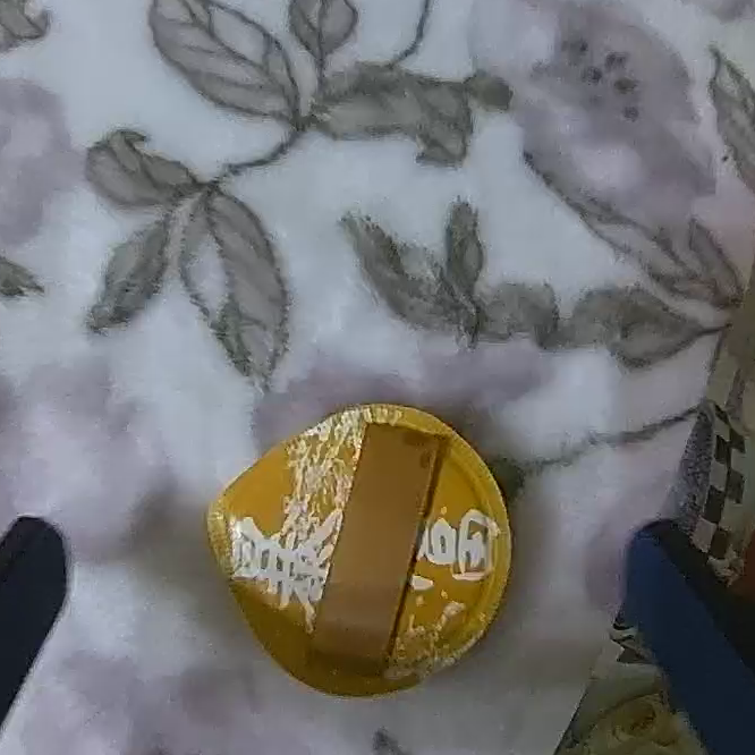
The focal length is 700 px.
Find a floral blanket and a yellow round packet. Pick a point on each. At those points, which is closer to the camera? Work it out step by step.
Floral blanket: at (118, 119), depth ≈ 15.0 cm
Yellow round packet: at (362, 550), depth ≈ 11.1 cm
Compare the depths: 11.1 < 15.0
Answer: yellow round packet
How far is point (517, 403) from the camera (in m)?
0.136
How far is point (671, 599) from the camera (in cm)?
8.8
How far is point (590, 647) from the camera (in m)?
0.124
